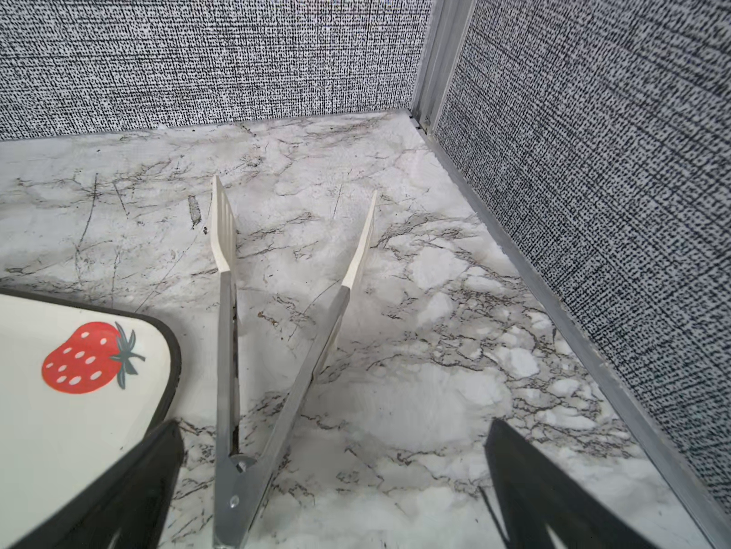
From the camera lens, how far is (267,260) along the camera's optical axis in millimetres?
270

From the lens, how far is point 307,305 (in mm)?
251

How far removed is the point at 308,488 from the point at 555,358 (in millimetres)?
204

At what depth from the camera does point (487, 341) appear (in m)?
0.257

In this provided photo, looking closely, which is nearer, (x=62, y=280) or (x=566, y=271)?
(x=62, y=280)

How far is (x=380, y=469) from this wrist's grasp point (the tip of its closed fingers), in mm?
120

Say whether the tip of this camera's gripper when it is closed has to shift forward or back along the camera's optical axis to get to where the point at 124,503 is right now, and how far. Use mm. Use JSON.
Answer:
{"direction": "back", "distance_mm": 34}

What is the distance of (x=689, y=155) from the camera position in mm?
236

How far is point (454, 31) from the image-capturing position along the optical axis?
419 mm

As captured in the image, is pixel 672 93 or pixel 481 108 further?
pixel 481 108

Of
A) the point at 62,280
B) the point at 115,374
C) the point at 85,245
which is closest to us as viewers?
the point at 115,374

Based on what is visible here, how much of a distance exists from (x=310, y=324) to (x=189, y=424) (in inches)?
3.98

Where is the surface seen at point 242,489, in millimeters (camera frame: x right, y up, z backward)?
(-59, -96, -145)

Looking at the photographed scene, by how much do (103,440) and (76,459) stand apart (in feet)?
0.047

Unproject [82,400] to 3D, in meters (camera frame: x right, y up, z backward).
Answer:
(-0.182, -0.076, -0.182)

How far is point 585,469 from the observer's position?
215 millimetres

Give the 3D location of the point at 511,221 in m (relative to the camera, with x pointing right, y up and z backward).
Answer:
(0.178, 0.063, -0.397)

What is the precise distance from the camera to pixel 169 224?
277mm

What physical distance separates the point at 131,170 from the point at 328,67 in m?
0.282

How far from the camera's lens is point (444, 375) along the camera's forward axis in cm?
23.5

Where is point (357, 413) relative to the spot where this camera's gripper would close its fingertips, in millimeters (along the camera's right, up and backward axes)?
(3, -40, -116)

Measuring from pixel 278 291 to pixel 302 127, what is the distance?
24.3 centimetres

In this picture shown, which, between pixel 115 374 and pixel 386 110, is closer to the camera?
pixel 115 374

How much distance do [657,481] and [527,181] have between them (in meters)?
0.265

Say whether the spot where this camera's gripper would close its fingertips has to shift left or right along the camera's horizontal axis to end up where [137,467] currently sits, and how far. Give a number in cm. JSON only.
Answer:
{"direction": "left", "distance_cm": 4.2}

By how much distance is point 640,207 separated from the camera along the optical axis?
0.268 metres

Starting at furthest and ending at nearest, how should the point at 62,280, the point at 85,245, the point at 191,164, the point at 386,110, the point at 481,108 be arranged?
the point at 386,110 → the point at 481,108 → the point at 191,164 → the point at 85,245 → the point at 62,280
